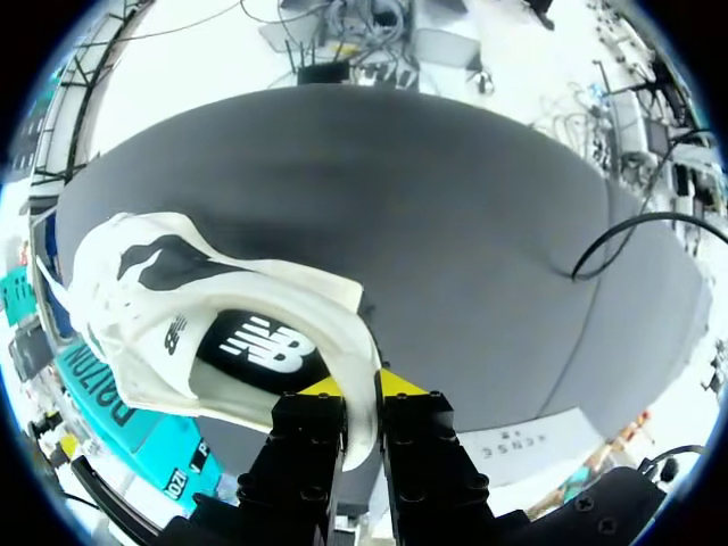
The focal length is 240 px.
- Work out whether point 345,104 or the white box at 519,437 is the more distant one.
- The white box at 519,437.
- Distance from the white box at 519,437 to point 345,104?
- Around 47.4 cm.
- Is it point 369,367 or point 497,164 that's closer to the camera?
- Point 369,367.
